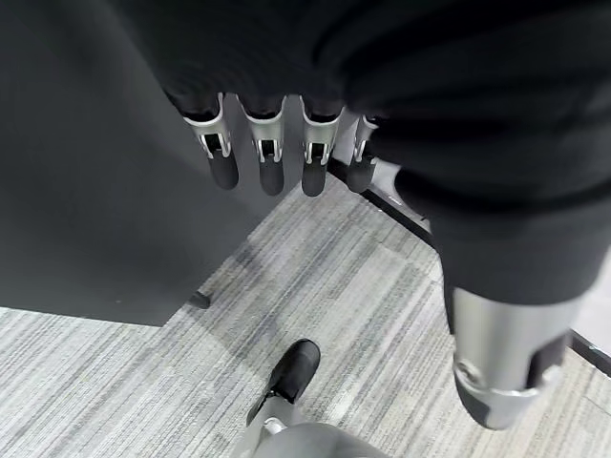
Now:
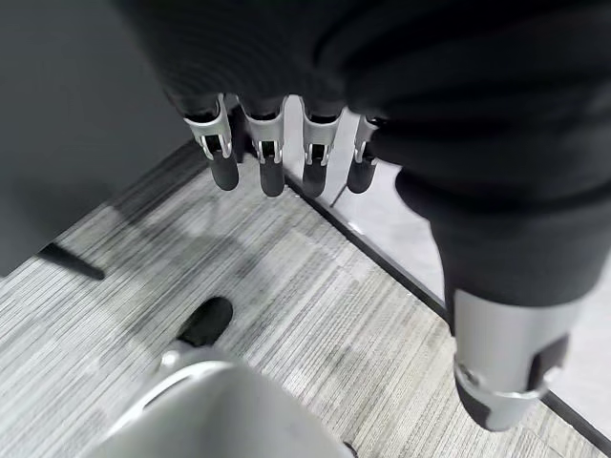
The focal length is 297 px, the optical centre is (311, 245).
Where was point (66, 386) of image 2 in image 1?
[186, 413]
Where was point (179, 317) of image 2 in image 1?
[282, 339]
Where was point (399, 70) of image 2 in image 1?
on the gripper
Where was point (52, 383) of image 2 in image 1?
[174, 410]
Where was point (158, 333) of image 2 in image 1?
[264, 357]
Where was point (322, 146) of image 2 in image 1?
on the gripper
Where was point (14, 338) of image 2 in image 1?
[135, 367]
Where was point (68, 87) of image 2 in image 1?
hidden
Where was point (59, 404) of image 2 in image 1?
[182, 430]
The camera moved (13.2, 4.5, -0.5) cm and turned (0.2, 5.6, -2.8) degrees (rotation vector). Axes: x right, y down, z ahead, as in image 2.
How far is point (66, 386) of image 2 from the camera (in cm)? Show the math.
Match in image 1: (186, 413)
Lens distortion: small
With the camera's turn undone = (186, 413) rotated by (-0.2, -5.6, 2.8) degrees = (141, 415)
Shift in x = 141 - 66 = 75 px
Pixels from centre = 141 - 311 = -170 px
Depth = (focal length * move right - pixels from centre * move ahead) / shift = (297 * 13.2 - (-170) * (-0.5)) / 75 = (3920.4 - 85) / 75 = 3835.4 / 75 = 51.1 cm
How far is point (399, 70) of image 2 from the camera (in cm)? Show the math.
Match in image 1: it moves with the camera, so can't triangulate
Depth: about 5.5 cm
